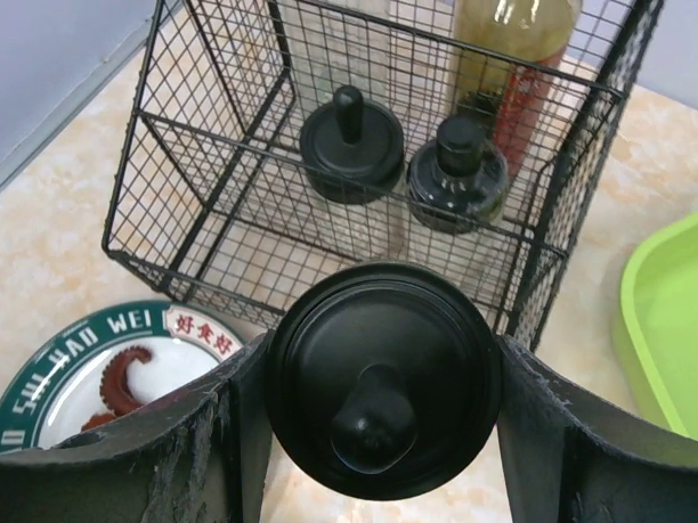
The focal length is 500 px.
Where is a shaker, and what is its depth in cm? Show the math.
Pixel: (351, 136)
Endpoints: (305, 174), (401, 172)
Apparent size = sqrt((401 - 305)^2 + (174 - 172)^2) = 96 px
Real size: about 5.5 cm
Distance from the camera = focal length * real size / apparent size = 500 * 5.5 / 96 = 28.6 cm
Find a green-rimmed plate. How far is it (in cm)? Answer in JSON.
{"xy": [49, 403], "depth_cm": 36.0}
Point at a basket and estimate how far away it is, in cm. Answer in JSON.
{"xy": [230, 274], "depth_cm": 40.8}
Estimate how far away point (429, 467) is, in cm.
12.3
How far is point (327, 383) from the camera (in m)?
0.12
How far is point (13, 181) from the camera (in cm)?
43.8
